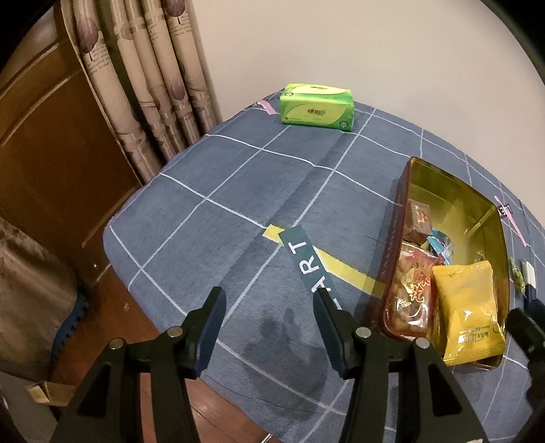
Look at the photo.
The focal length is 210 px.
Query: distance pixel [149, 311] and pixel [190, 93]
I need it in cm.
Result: ~76.8cm
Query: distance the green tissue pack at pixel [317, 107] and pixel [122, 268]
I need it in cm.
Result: ~39.1cm
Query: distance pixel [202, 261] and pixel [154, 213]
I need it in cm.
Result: ~11.7cm
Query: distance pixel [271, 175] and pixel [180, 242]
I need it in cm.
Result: ~15.0cm
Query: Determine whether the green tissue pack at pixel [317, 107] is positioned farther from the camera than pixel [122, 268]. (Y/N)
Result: Y
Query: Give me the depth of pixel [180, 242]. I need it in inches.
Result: ~9.2in
